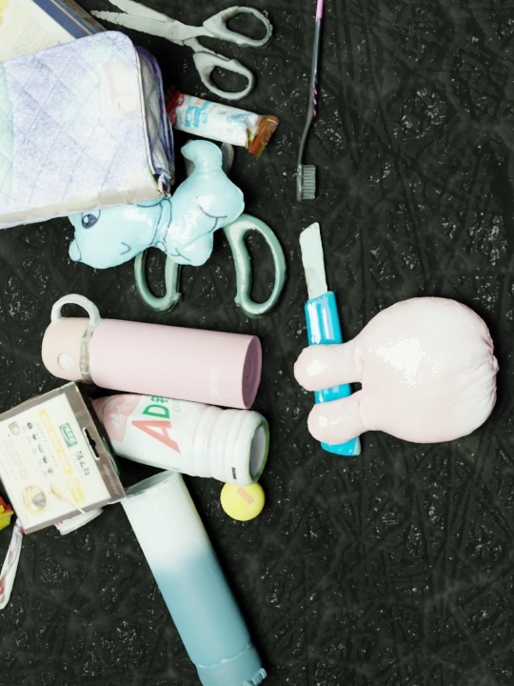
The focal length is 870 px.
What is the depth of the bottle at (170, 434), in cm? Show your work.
Edges: (95, 410), (270, 436)
True size across the view ≈ 16.4 cm
Apparent size = sqrt((270 - 95)^2 + (436 - 410)^2) = 177 px
Depth = focal length * true size / apparent size = 870 * 16.4 / 177 = 80.6 cm
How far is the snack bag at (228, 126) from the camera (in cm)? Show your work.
Edges: (166, 109), (271, 137)
True size across the view ≈ 9.4 cm
Apparent size = sqrt((271 - 166)^2 + (137 - 109)^2) = 109 px
Depth = focal length * true size / apparent size = 870 * 9.4 / 109 = 75.0 cm
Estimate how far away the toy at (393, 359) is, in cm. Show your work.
Edges: (293, 369), (498, 369)
True size across the view ≈ 16.9 cm
Apparent size = 498 - 293 = 205 px
Depth = focal length * true size / apparent size = 870 * 16.9 / 205 = 71.7 cm
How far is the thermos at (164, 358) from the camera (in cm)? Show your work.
Edges: (44, 332), (260, 383)
True size across the view ≈ 20.2 cm
Apparent size = sqrt((260 - 44)^2 + (383 - 332)^2) = 222 px
Depth = focal length * true size / apparent size = 870 * 20.2 / 222 = 79.2 cm
